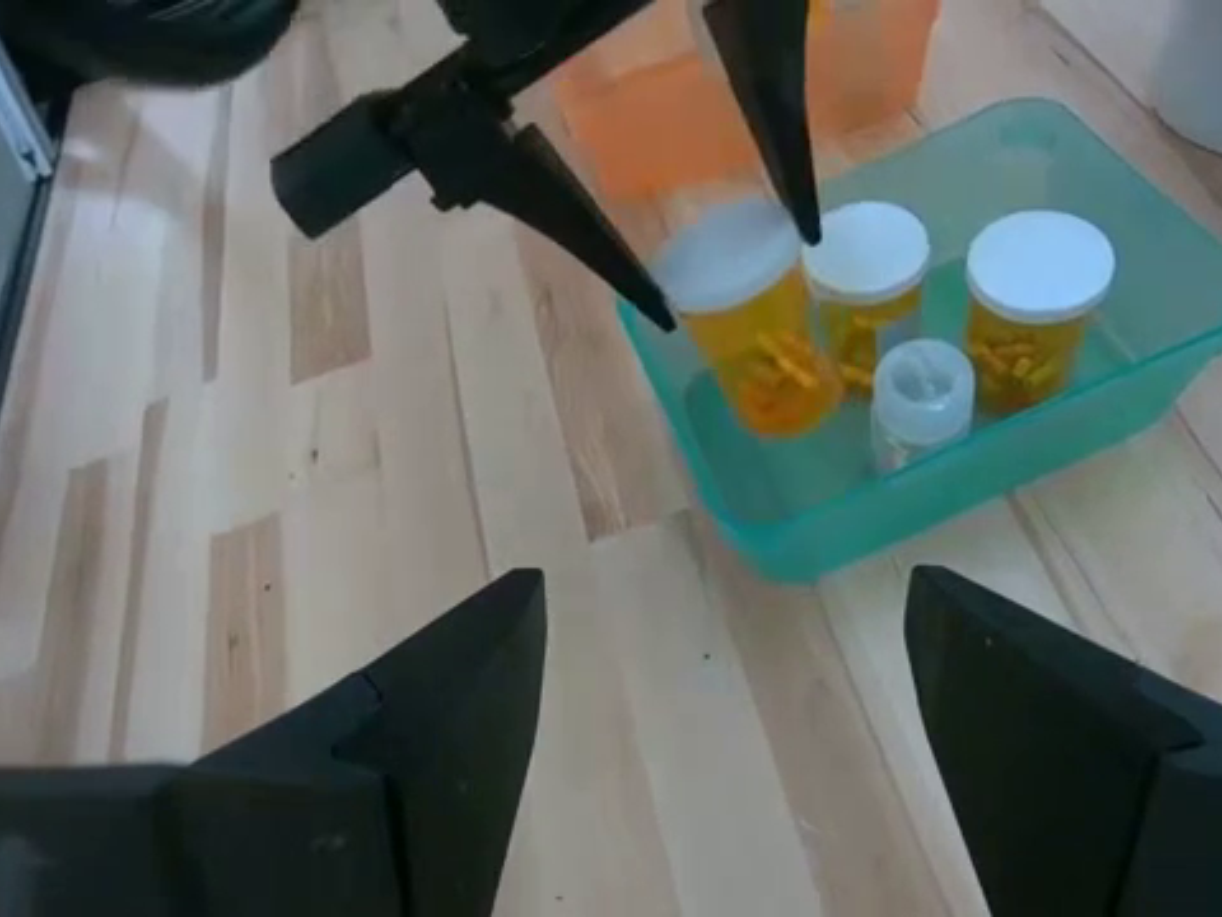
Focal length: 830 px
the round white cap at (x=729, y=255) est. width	4.1 cm
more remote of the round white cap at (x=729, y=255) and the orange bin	the orange bin
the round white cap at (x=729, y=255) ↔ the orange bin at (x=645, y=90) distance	18.2 cm
